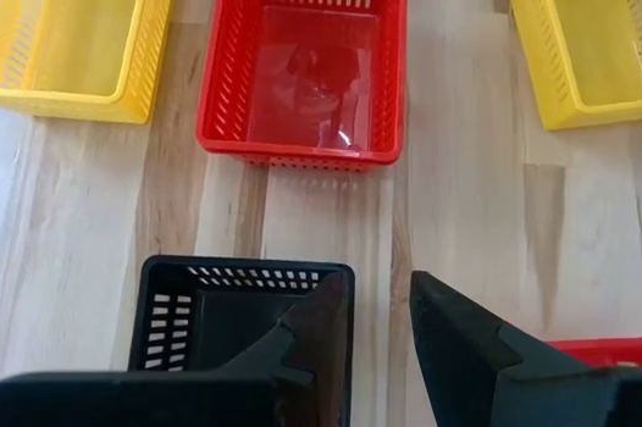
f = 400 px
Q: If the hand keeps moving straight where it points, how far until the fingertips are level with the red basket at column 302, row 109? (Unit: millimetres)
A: Depth-wise, along the approach, the red basket at column 302, row 109 lies in front of the fingers by 205 mm.
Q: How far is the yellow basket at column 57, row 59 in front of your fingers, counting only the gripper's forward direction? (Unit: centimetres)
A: In the pointing direction, the distance still to close between the jaws and the yellow basket at column 57, row 59 is 22.0 cm.
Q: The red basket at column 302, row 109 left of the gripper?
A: yep
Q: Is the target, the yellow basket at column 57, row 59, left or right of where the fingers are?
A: Compared with the jaws, the yellow basket at column 57, row 59 is off to the left.
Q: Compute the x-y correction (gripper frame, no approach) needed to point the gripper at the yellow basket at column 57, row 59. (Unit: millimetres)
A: The alignment correction needed for the yellow basket at column 57, row 59 in the tool frame is 228 mm left and 71 mm up.
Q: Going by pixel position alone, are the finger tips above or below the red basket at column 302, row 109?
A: The finger tips appear below the red basket at column 302, row 109 in the image.
